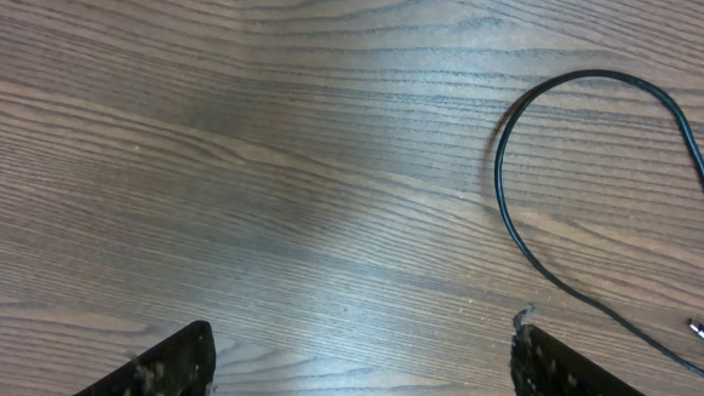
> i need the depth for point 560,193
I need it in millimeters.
About 287 millimeters from the camera.
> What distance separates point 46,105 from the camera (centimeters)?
Maybe 26.9 centimeters.
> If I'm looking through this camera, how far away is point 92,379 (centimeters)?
Maybe 32.6 centimeters.
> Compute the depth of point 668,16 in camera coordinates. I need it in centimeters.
Its depth is about 25.6 centimeters.
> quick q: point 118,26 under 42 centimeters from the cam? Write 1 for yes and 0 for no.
1
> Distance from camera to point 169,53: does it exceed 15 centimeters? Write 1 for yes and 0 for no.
1
